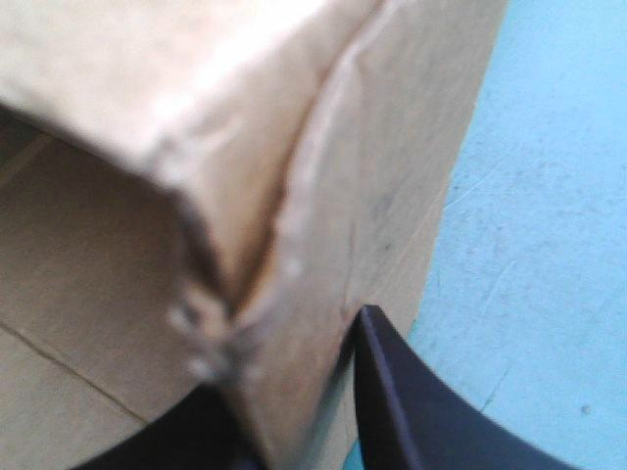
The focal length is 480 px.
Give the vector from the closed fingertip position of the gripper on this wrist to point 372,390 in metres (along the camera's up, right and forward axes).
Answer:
(-0.001, 0.010, -0.033)

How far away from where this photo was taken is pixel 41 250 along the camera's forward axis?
0.825ft

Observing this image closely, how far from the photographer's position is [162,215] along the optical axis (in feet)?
0.849

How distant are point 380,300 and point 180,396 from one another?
126 mm

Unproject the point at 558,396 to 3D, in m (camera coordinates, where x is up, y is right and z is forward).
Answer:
(-0.076, 0.102, 0.203)

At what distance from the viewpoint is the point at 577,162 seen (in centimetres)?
26.3

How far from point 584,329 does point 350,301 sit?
0.544ft

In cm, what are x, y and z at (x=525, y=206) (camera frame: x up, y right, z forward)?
(0.3, 11.0, 25.1)

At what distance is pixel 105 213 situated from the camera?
0.261m

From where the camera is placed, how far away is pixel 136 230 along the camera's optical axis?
255 mm

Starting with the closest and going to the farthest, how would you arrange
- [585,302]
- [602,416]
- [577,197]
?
[602,416]
[585,302]
[577,197]

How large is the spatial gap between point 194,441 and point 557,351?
193 mm

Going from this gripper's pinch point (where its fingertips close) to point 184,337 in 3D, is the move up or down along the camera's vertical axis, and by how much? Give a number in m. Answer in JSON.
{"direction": "down", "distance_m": 0.025}

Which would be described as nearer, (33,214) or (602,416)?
(602,416)

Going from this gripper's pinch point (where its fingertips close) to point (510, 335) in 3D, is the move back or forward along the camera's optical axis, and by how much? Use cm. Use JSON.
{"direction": "forward", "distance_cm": 9.5}

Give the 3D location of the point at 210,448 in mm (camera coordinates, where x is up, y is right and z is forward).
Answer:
(-31, -13, 63)

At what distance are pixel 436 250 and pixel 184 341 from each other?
0.419 feet

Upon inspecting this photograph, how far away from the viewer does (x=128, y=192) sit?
26.8 cm

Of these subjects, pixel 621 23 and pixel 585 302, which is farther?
pixel 621 23

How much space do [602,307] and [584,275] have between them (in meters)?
0.016

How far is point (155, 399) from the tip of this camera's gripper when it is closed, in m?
0.120

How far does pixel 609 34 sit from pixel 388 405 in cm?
32.9

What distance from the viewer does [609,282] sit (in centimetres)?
22.7

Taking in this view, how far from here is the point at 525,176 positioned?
260 mm

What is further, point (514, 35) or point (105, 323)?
point (514, 35)

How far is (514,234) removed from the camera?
243mm

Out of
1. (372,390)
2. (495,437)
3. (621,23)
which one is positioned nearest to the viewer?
(495,437)
